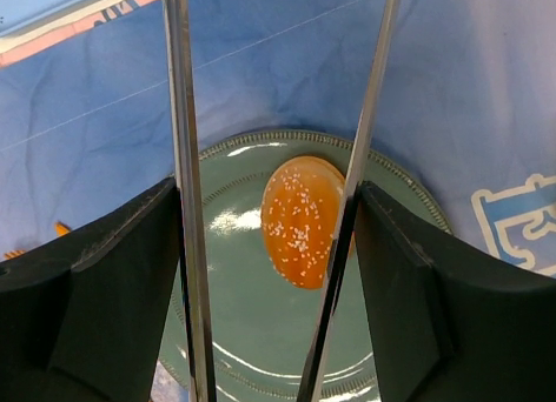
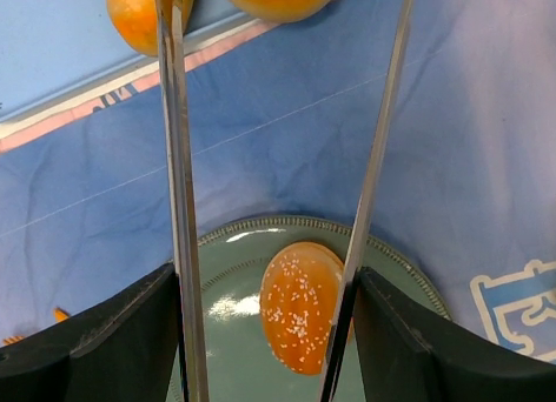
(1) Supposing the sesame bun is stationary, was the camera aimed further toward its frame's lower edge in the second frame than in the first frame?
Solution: No
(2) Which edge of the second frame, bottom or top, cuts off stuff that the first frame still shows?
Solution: Bottom
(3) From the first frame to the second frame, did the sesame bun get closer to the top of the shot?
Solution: No
